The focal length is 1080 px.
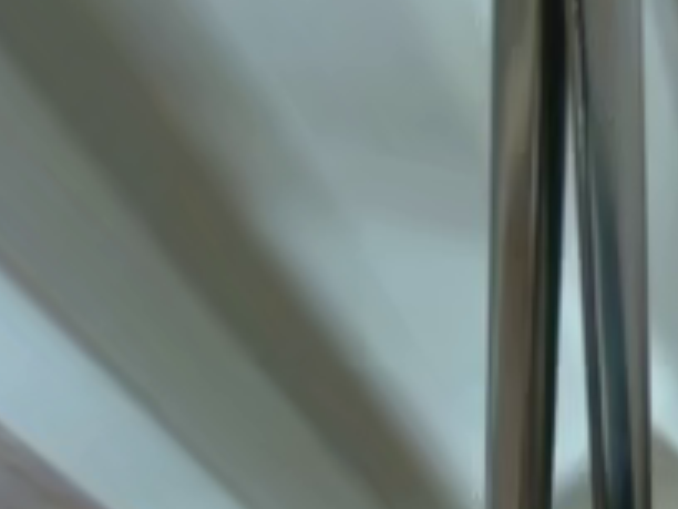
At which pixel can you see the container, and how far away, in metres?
[147,94], 0.197 metres

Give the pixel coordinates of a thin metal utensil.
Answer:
(616, 194)

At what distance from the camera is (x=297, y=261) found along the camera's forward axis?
22.7cm

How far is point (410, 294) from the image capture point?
24.2 cm

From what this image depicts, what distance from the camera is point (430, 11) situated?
20.9 cm

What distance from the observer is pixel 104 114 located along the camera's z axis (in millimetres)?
196

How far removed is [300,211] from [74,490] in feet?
0.257

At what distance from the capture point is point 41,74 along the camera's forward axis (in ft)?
0.618

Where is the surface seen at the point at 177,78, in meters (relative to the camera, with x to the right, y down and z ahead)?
(-0.026, -0.030, 0.198)

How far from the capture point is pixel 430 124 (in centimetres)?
22.2

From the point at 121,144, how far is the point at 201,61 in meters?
0.020

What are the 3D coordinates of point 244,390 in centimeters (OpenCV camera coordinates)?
(-1.8, 2.9, 23.4)

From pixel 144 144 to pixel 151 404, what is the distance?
4.5 centimetres

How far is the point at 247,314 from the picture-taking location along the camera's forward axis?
229mm

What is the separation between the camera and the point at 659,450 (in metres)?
0.308
